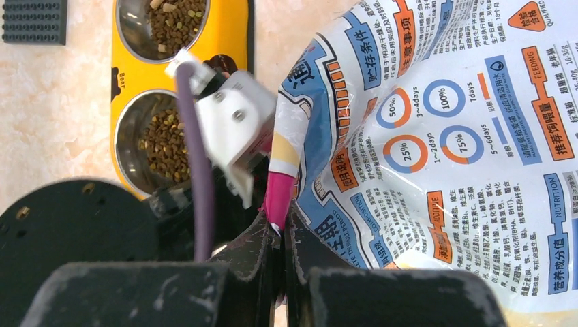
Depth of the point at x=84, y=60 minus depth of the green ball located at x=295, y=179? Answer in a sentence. I can't spot any green ball.
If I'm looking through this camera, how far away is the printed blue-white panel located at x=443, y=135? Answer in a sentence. From the viewpoint of this photo, the printed blue-white panel located at x=443, y=135 is 8.0 inches away.
